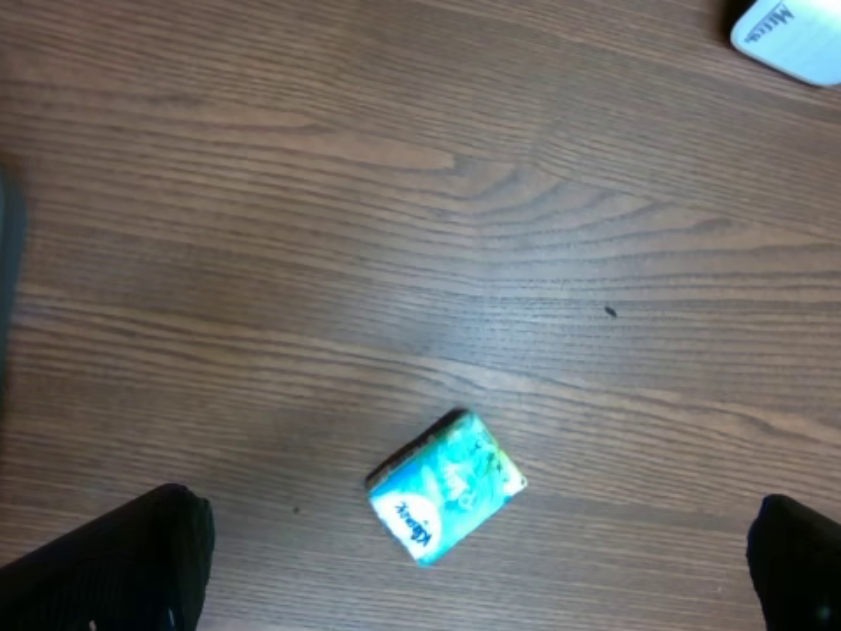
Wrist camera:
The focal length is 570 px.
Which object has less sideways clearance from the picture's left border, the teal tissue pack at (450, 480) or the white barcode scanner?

the teal tissue pack

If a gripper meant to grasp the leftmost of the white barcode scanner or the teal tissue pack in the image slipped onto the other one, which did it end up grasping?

the white barcode scanner

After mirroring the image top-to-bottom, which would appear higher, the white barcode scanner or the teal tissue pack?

the teal tissue pack

